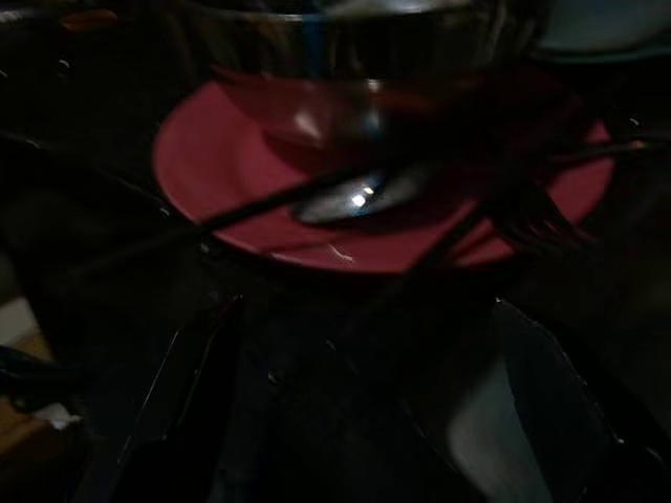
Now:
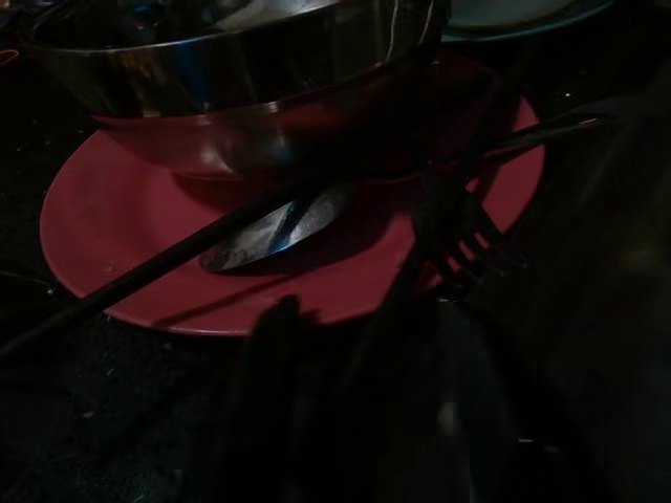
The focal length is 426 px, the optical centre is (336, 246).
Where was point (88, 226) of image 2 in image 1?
[190, 166]
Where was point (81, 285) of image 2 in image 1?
[188, 210]
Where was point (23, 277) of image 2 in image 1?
[128, 200]
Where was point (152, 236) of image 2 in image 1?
[243, 183]
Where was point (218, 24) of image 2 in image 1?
[322, 9]
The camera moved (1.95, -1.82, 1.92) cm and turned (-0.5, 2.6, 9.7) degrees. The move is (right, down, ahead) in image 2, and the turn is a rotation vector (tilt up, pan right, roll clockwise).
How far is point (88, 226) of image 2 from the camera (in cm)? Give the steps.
In image 1: (190, 166)
Lens distortion: small
Without the rotation = (190, 166) rotated by (0.5, -2.6, -9.7) degrees = (156, 189)
Parallax in x = 156 − 88 = 68 px
Pixels from centre = 156 − 336 = -180 px
Depth = (focal length × move right − pixels from centre × move ahead) ÷ parallax = (426 × 1.95 − (-180) × 1.92) ÷ 68 = (830.7 − (-345.6)) ÷ 68 = 1176.3 ÷ 68 = 17.3 cm
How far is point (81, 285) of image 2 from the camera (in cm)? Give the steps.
In image 1: (188, 210)
Lens distortion: small
Without the rotation = (188, 210) rotated by (0.5, -2.6, -9.7) degrees = (162, 233)
Parallax in x = 162 − 81 = 81 px
Pixels from centre = 162 − 336 = -174 px
Depth = (focal length × move right − pixels from centre × move ahead) ÷ parallax = (426 × 1.95 − (-174) × 1.92) ÷ 81 = (830.7 − (-334.08)) ÷ 81 = 1164.78 ÷ 81 = 14.4 cm
